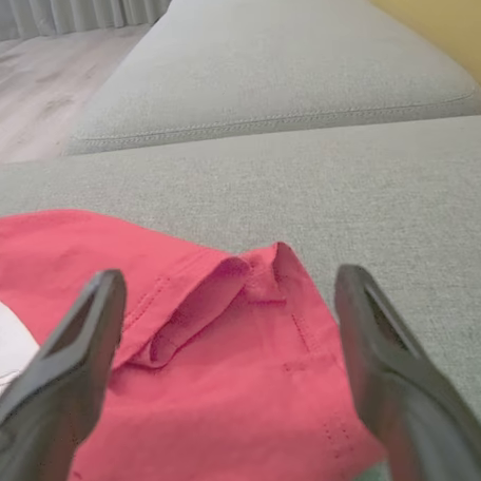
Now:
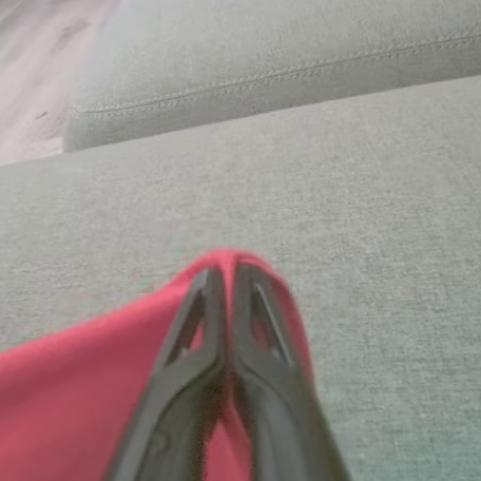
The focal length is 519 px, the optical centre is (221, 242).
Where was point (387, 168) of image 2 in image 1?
[298, 154]
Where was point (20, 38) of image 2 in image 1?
[6, 106]
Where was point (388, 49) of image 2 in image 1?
[316, 112]
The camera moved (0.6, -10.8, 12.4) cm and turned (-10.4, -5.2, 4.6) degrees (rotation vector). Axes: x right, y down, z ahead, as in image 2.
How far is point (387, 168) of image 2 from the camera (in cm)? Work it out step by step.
In image 1: (298, 154)
Lens distortion: small
With the camera's turn undone = (298, 154) rotated by (10.4, 5.2, -4.6) degrees = (340, 42)
Parallax in y = 42 − 168 = -126 px
Pixels from centre = 42 − 242 = -200 px
Depth = (focal length × move down − pixels from centre × move ahead) / parallax = (519 × (-10.8) − (-200) × 12.4) / (-126) = (-5605.2 − (-2480)) / (-126) = -3125.2 / (-126) = 24.8 cm
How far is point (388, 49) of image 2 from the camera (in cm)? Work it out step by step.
In image 1: (316, 112)
Lens distortion: small
With the camera's turn undone = (316, 112) rotated by (10.4, 5.2, -4.6) degrees = (358, -8)
Parallax in y = -8 − 49 = -57 px
Pixels from centre = -8 − 242 = -250 px
Depth = (focal length × move down − pixels from centre × move ahead) / parallax = (519 × (-10.8) − (-250) × 12.4) / (-57) = (-5605.2 − (-3100)) / (-57) = -2505.2 / (-57) = 44.0 cm
